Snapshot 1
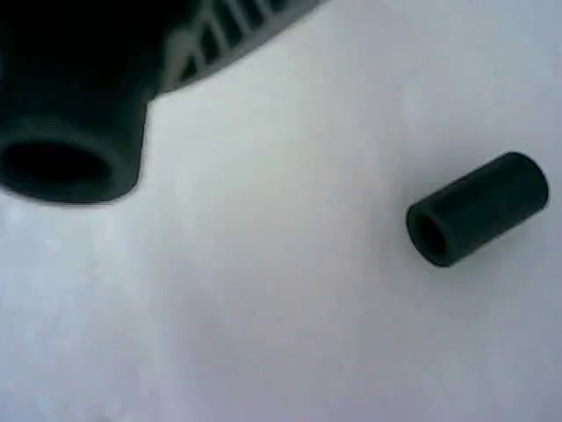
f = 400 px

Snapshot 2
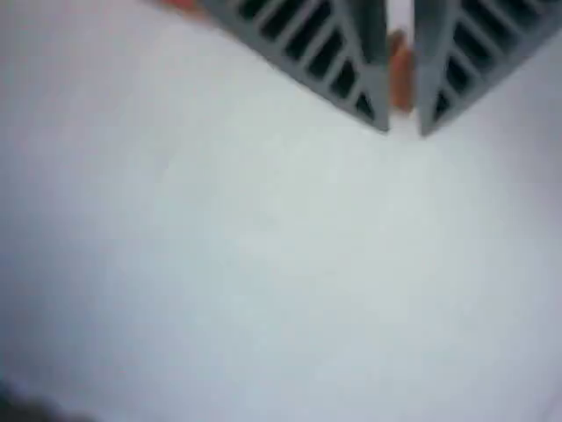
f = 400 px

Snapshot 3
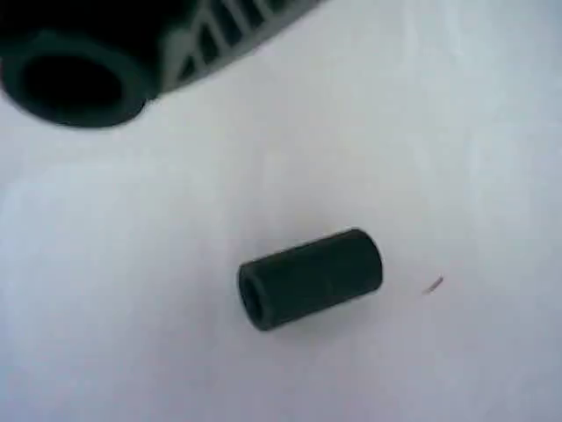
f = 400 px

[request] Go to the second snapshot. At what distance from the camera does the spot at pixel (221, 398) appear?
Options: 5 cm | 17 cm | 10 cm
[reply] 17 cm
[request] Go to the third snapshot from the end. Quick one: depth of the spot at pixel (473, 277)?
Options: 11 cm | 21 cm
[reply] 21 cm
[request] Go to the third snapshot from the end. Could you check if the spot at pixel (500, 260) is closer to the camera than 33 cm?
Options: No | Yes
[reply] Yes
